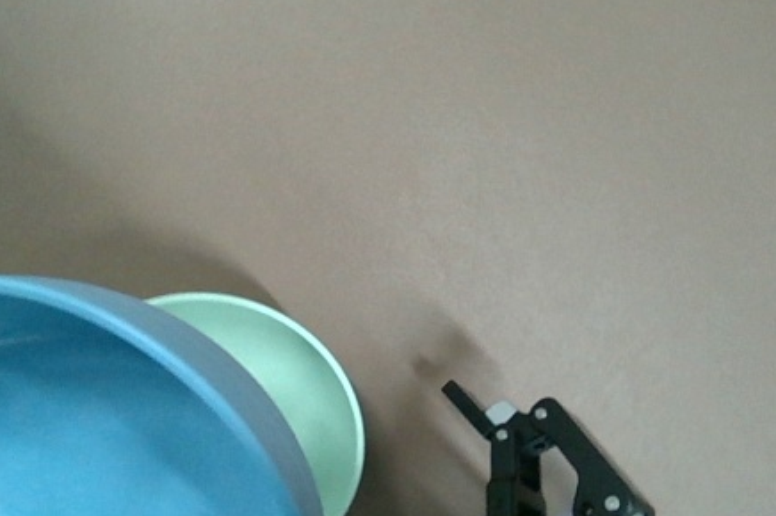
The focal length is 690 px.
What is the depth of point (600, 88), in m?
0.323
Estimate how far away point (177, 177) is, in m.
0.311
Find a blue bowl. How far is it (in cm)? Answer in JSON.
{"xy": [32, 458], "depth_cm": 18.0}
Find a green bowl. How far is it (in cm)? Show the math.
Pixel: (278, 351)
Endpoints: (214, 294), (358, 478)
Size in the image = sqrt((358 - 214)**2 + (478 - 294)**2) = 234 px
Real size ~ 9.9 cm
Distance = focal length * real size / size in the image = 690 * 9.9 / 234 = 29.2 cm
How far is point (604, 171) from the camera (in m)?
0.332
